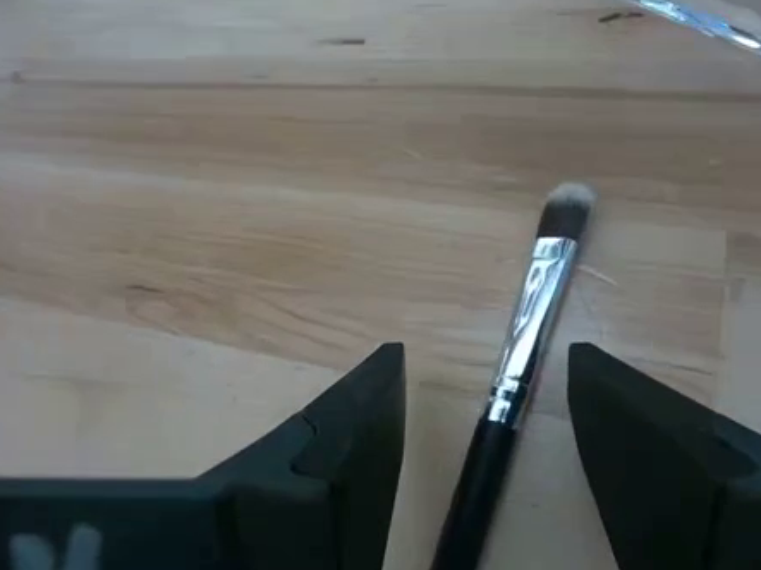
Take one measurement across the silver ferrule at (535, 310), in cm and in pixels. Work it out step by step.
True size ≈ 3.7 cm
Opposite edges: (501, 422), (559, 237)
Size in pixels = √((559 − 501)² + (422 − 237)²) = 194 px
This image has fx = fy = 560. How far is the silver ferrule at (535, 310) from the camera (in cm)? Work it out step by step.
Depth = focal length × true size ÷ size in pixels = 560 × 3.7 ÷ 194 = 10.7 cm
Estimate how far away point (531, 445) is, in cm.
9.8
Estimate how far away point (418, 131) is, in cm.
12.8
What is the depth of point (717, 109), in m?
0.112
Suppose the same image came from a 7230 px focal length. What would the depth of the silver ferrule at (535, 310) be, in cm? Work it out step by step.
Depth = focal length × true size ÷ size in pixels = 7230 × 3.7 ÷ 194 = 137.9 cm
